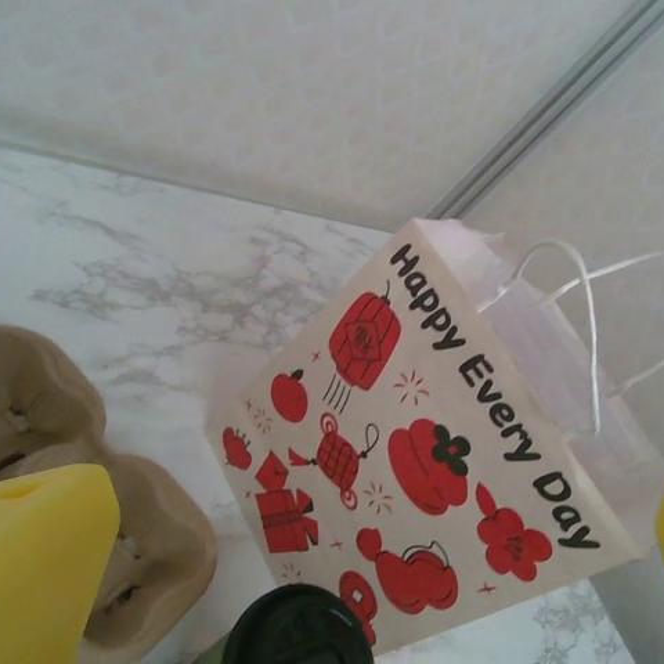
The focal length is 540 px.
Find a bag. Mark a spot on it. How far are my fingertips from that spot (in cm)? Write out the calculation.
Where the fingertips would meet: pixel (388, 498), depth ~ 9.5 cm
Bag: pixel (410, 471), depth ~ 32.5 cm
Forward = object depth - fingertip depth = 32.5 - 9.5 = 23.0 cm
Right of the fingertips ~ 1.5 cm
Down from the fingertips ~ 5.5 cm
Straight-line distance = sqrt(forward**2 + right**2 + down**2) = sqrt(23.0**2 + 1.5**2 + 5.5**2) = 23.7 cm
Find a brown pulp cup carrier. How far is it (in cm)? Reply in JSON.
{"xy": [22, 414], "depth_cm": 35.1}
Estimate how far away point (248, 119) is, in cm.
60.2
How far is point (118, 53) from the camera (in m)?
0.482
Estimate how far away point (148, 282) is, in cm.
50.4
